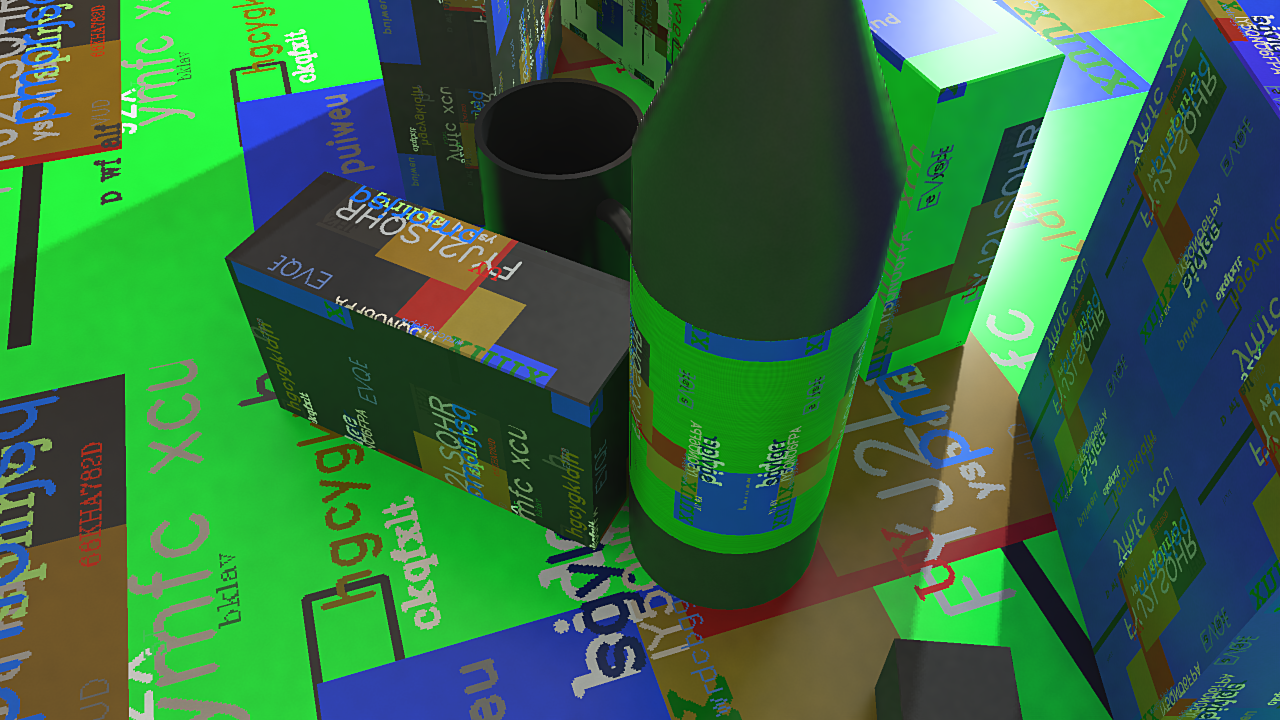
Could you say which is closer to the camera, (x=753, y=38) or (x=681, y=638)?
(x=753, y=38)

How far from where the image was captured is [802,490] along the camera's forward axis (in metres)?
0.36

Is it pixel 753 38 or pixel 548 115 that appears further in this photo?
pixel 548 115

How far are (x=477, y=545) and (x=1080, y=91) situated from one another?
1.527 feet

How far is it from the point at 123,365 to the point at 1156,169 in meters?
0.43

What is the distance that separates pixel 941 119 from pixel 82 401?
38.2 cm

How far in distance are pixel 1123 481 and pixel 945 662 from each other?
0.09 metres

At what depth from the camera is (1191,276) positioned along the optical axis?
12.93 inches

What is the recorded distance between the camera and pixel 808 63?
249mm

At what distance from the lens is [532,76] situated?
58.4cm

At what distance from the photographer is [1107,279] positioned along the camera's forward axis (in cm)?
38.8

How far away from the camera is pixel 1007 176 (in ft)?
1.38

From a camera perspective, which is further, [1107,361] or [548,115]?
[548,115]

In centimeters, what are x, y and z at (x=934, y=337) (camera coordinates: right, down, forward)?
(13.4, -1.0, 48.3)

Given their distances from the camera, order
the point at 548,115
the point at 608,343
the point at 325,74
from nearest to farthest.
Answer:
the point at 608,343
the point at 548,115
the point at 325,74

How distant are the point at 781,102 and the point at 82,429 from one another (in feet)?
1.17

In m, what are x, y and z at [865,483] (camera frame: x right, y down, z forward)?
(0.095, 0.052, 0.445)

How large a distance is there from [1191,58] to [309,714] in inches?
14.43

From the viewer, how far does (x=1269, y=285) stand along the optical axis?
28.8 cm

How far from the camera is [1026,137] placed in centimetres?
40.9

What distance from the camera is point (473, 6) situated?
460 millimetres

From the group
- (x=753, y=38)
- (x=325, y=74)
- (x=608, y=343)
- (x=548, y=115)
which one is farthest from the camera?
(x=325, y=74)

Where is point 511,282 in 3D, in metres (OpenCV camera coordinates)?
(-0.048, -0.029, 0.394)
